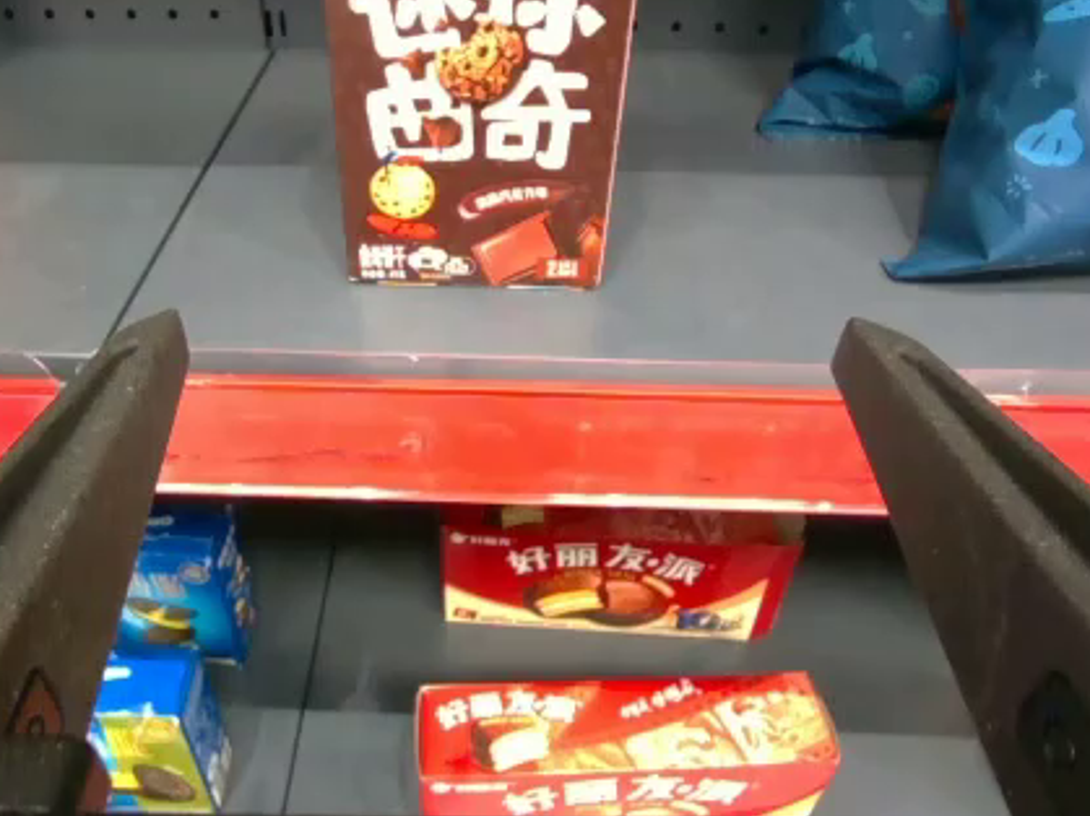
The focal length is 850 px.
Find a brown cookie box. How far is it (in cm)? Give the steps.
Position in the image: (482, 84)
Endpoints: (334, 94), (620, 94)
Apparent size = 620 - 334 = 286 px
Physical size ~ 8.8 cm
Depth = focal length * physical size / apparent size = 850 * 8.8 / 286 = 26.2 cm
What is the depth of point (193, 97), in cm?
43.7
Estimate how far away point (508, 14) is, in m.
0.249
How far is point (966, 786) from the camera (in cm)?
56.1
